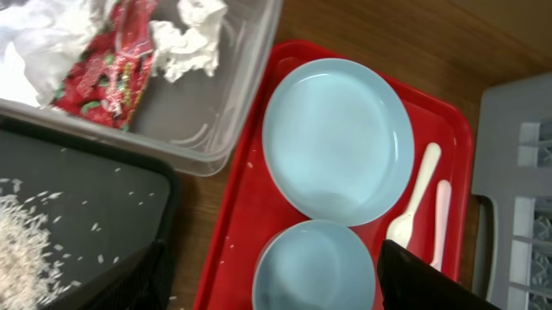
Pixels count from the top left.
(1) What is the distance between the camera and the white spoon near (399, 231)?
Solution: 32.2 centimeters.
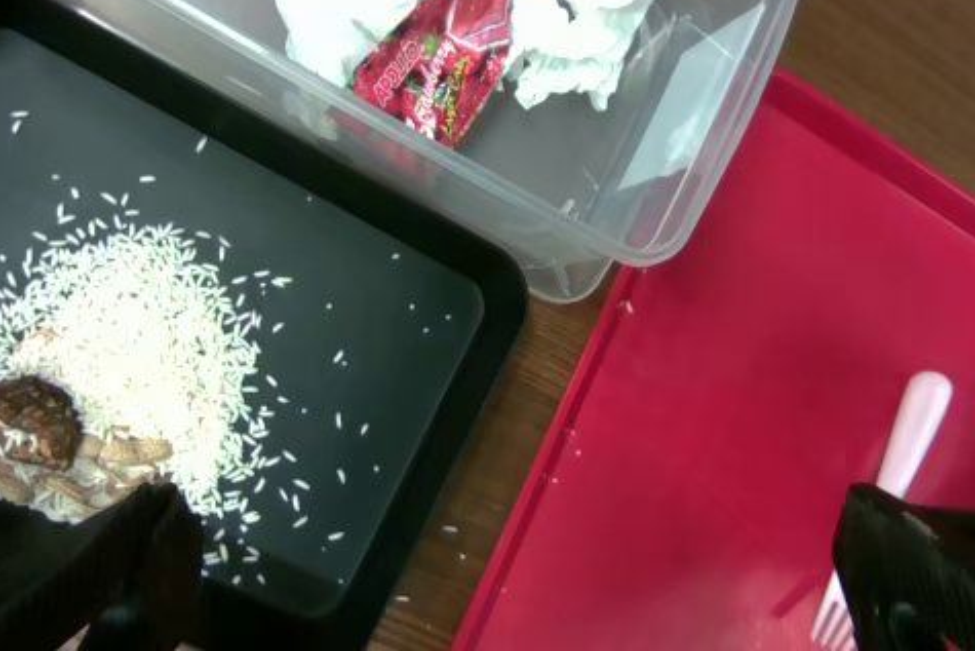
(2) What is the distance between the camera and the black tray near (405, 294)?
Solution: 30.9 centimeters.
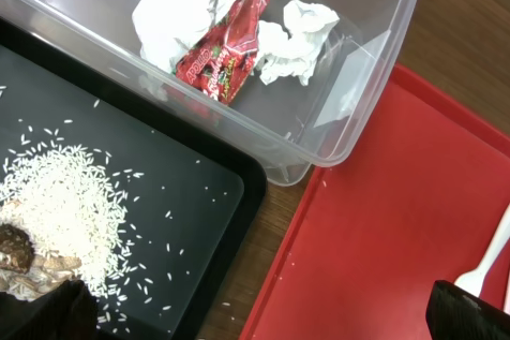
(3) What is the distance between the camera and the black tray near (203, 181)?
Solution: 30.9 centimeters.
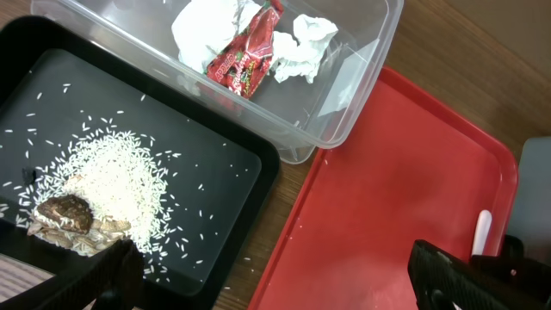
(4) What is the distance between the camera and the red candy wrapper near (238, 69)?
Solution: 29.8 centimeters.
